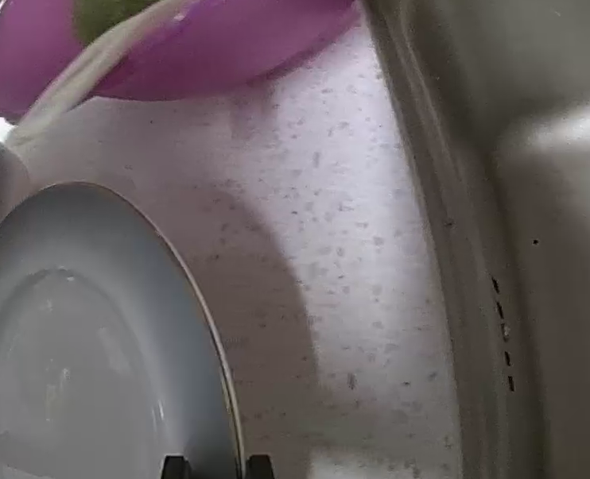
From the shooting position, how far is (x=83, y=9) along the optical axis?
0.171 m

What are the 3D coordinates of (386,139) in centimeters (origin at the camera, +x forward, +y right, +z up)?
(15.9, 3.1, 3.4)

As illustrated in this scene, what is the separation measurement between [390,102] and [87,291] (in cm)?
12.4

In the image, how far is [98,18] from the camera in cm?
17.0

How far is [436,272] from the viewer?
134 millimetres

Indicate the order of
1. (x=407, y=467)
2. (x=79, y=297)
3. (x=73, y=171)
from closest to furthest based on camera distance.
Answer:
(x=407, y=467) → (x=79, y=297) → (x=73, y=171)

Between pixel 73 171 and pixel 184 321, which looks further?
pixel 73 171

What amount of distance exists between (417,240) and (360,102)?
5.6cm

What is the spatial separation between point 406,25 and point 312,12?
0.073m

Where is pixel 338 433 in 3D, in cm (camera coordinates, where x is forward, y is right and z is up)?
(13.8, 1.4, -5.8)

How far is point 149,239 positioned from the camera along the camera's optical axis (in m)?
0.137

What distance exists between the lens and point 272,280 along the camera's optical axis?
16.6 cm

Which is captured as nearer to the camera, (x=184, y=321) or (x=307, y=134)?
(x=184, y=321)

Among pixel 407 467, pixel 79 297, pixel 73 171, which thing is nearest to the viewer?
pixel 407 467

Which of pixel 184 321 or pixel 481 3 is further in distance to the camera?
pixel 481 3

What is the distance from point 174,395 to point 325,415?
0.155ft

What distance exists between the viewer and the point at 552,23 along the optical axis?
0.211m

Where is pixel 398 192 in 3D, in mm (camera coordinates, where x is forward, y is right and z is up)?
(152, 33, 16)

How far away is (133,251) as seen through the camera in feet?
0.464

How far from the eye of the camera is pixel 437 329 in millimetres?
131

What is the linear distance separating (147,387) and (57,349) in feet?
0.168

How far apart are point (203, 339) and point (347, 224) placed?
0.062m

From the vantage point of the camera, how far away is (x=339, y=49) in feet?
0.590
